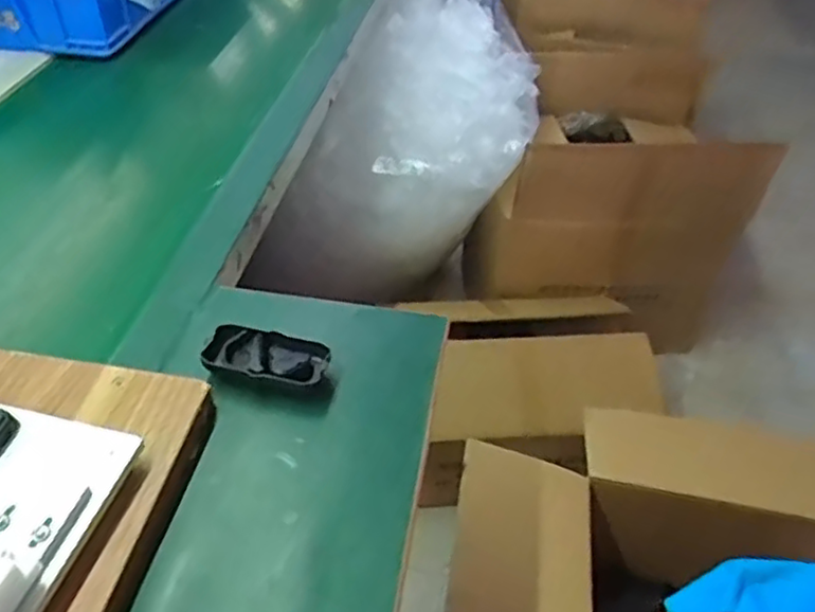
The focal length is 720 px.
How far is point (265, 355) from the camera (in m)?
0.63
